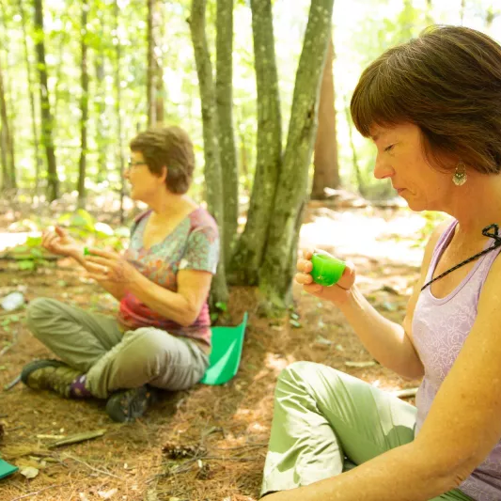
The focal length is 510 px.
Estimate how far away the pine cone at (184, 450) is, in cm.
230.3
